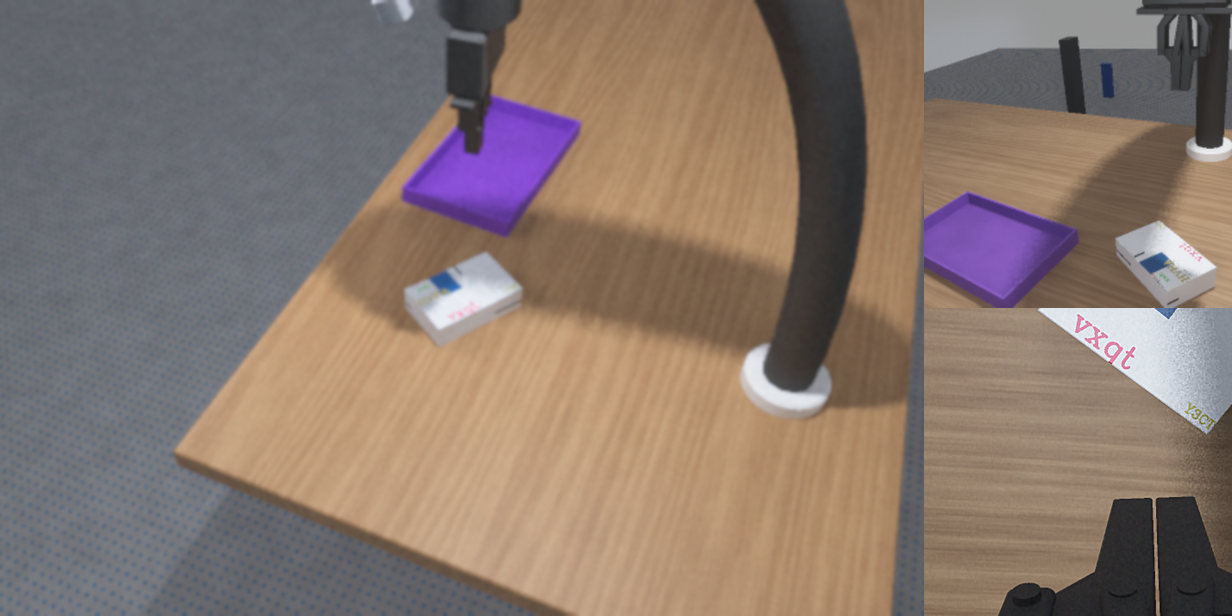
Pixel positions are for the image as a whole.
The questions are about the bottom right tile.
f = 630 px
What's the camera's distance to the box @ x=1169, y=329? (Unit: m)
0.332 meters
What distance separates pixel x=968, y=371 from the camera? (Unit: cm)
37.9 centimeters
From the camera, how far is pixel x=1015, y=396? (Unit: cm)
38.3 centimeters
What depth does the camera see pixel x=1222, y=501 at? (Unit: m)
0.400 meters
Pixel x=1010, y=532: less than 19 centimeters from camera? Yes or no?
no
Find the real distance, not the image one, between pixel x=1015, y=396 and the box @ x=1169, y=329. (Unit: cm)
10.4 centimeters
